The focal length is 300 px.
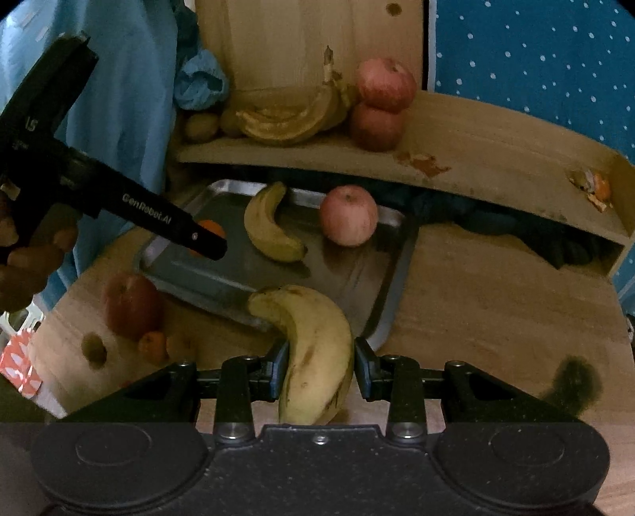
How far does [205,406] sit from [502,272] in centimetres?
30.7

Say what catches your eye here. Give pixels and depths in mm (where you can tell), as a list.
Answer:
- large yellow banana (318, 353): 117 mm
- orange (212, 229)
- kiwi (93, 349): 218 mm
- apple (131, 304): 215 mm

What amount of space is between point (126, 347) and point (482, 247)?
1.285 ft

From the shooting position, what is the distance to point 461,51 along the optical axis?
25.1 centimetres

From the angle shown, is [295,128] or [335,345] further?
[295,128]

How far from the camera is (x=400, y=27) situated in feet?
0.845

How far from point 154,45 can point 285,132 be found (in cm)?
26.2

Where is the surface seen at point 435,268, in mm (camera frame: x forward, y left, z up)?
(284, -114, 5)

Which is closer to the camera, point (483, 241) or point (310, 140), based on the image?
point (483, 241)

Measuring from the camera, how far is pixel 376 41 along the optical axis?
0.927 feet

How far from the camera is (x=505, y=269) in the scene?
274 millimetres

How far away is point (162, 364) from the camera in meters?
0.225

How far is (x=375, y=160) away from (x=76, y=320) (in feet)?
1.321

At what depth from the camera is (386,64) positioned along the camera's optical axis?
254 mm

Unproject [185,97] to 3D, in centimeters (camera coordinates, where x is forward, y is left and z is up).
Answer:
(35.6, 20.6, 26.6)

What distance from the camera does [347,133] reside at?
1.197ft

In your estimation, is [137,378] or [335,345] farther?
[137,378]

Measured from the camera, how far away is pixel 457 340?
0.226 m
